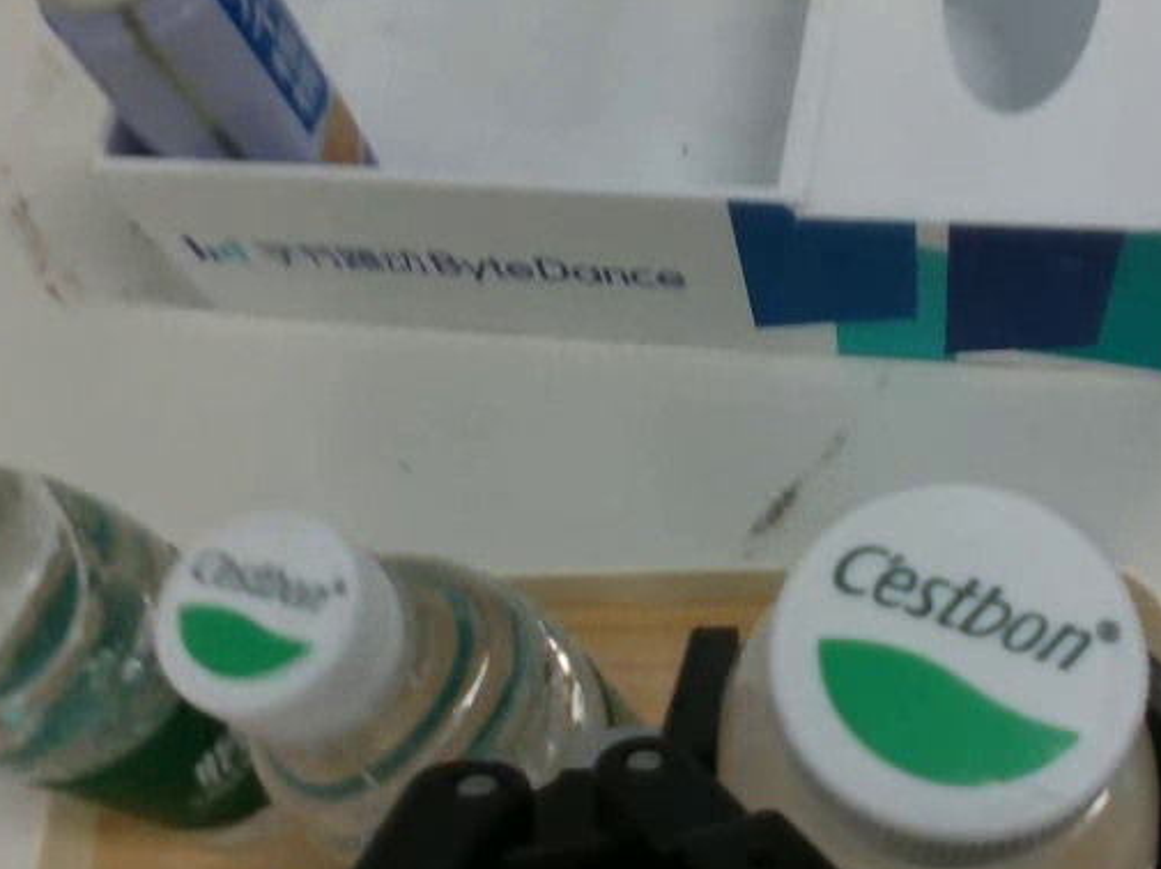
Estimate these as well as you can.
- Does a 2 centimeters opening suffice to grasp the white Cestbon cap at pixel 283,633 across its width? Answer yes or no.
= no
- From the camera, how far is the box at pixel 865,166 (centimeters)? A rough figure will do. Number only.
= 35
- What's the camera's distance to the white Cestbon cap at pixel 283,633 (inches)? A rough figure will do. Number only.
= 8
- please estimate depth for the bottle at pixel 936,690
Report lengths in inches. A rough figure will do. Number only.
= 6
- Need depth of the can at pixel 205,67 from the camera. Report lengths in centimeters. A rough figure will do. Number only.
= 35
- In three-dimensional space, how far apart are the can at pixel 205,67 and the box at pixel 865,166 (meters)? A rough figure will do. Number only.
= 0.17
